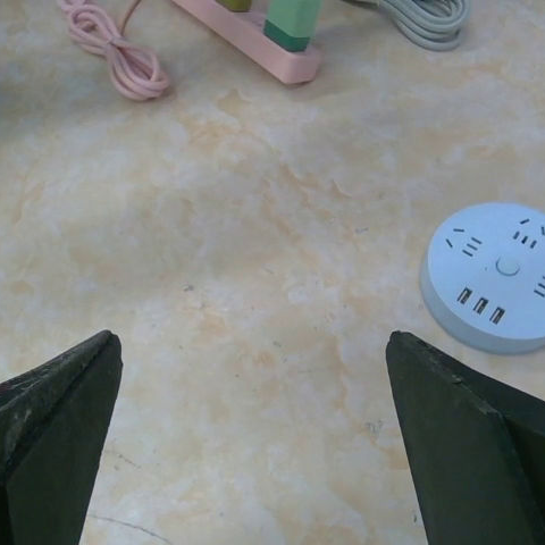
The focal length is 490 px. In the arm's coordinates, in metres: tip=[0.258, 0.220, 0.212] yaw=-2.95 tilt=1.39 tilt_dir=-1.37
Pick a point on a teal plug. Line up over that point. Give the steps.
Teal plug: at (288, 27)
Going straight down, the gripper lands at: (282, 456)
Offset right in the picture ≈ 0.013 m
Offset up in the picture ≈ 0.347 m
Picture right, in the arm's axes = (cos(yaw), sin(yaw)) = (cos(-2.95), sin(-2.95)) = (-0.982, -0.190)
Picture up, in the arm's axes = (-sin(yaw), cos(yaw)) = (0.190, -0.982)
Move = offset right · picture right + offset up · picture up = 0.013 · (-0.982, -0.190) + 0.347 · (0.190, -0.982) = (0.053, -0.343) m
Goal = tip + move = (0.258, 0.220) + (0.053, -0.343) = (0.311, -0.123) m
Length of the move = √(0.053² + (-0.343)²) = 0.347 m
Lined up to begin with (within 0.02 m)? 0.347 ≥ 0.02, so no
